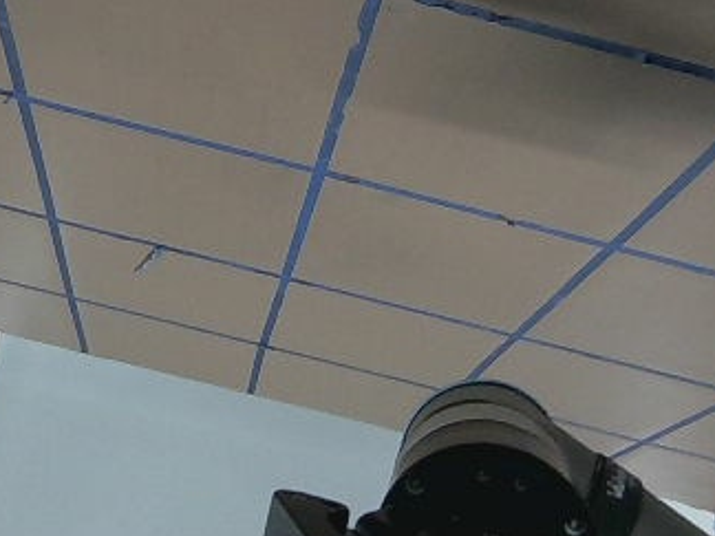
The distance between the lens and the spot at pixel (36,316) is 1.322 meters.
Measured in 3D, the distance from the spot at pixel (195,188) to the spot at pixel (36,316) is 0.547 meters.
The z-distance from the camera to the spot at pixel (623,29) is 0.574 meters.
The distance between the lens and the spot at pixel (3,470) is 2.448 meters.
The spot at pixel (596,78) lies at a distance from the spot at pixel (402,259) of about 0.339 meters.
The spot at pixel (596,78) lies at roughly 0.621 meters from the camera.
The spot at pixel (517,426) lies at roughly 0.438 meters from the camera.
